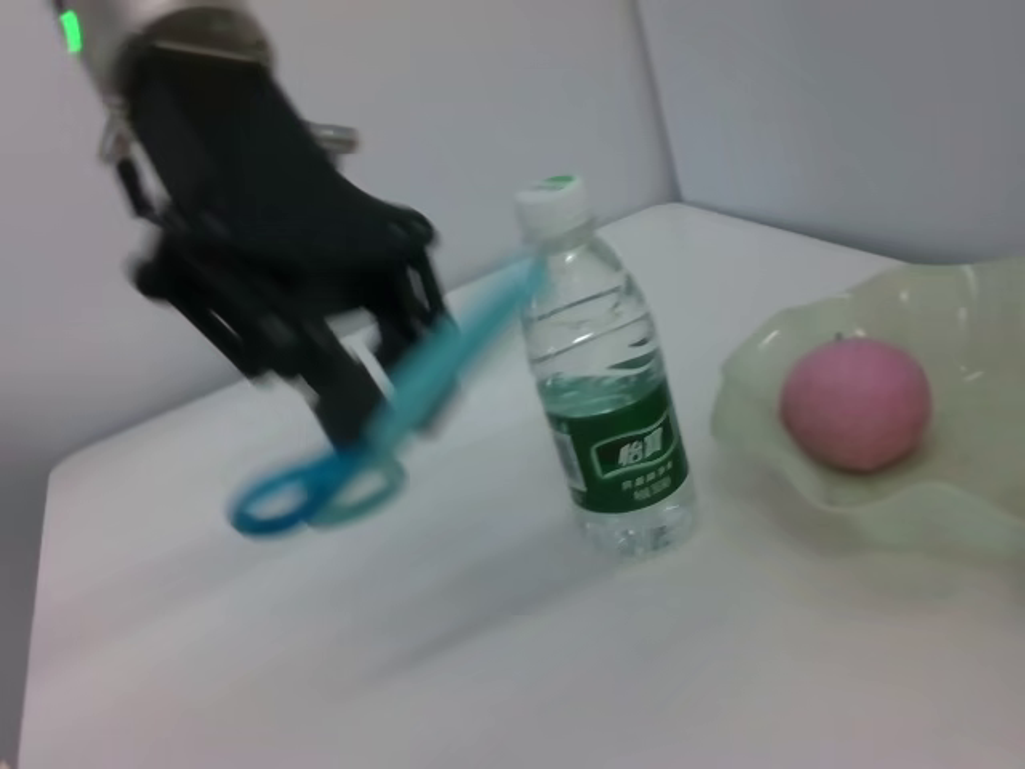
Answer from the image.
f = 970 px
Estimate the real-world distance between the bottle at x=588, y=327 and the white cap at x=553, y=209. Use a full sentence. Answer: In the real scene, the bottle at x=588, y=327 and the white cap at x=553, y=209 are separated by 5.3 centimeters, point to point.
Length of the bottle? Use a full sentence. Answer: End to end, the bottle spans about 18.0 centimeters.
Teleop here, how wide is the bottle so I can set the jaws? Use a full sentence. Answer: The bottle has a width of 5.6 centimeters.
